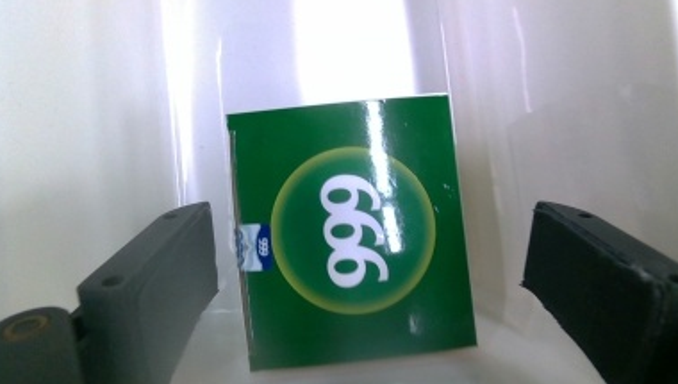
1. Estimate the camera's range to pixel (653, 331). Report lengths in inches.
2.5 in.
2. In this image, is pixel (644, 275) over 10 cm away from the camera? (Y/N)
N.
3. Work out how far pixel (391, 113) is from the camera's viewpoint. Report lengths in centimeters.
13.5 cm.
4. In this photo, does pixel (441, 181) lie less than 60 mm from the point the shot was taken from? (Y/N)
N.
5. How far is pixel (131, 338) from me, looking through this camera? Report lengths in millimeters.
64 mm.
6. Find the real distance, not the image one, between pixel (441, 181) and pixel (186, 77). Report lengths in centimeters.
16.5 cm.
